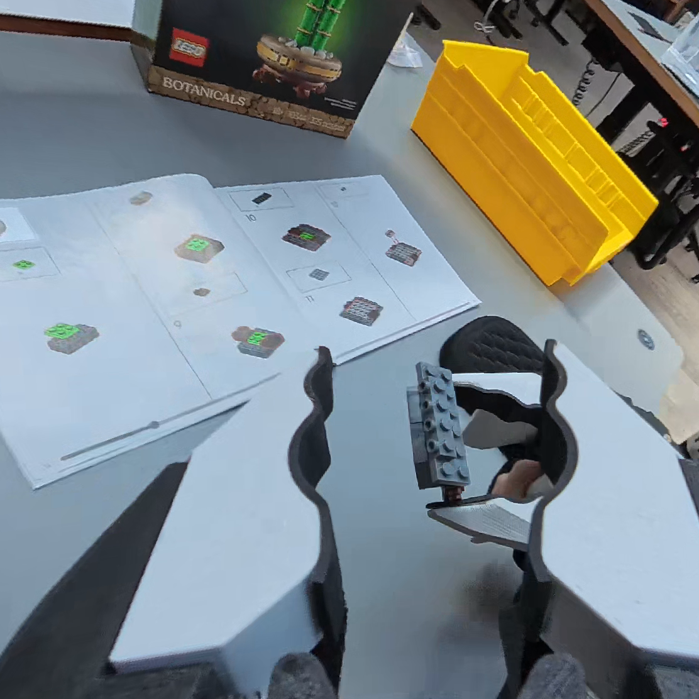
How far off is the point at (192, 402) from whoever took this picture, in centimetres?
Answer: ~32.7 cm
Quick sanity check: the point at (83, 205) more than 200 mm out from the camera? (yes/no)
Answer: yes
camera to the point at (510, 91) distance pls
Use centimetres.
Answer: ~72.7 cm
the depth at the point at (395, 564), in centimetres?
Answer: ~31.6 cm
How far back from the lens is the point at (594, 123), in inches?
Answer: ~144.4 in
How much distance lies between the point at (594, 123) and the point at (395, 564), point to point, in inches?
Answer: ~166.6 in
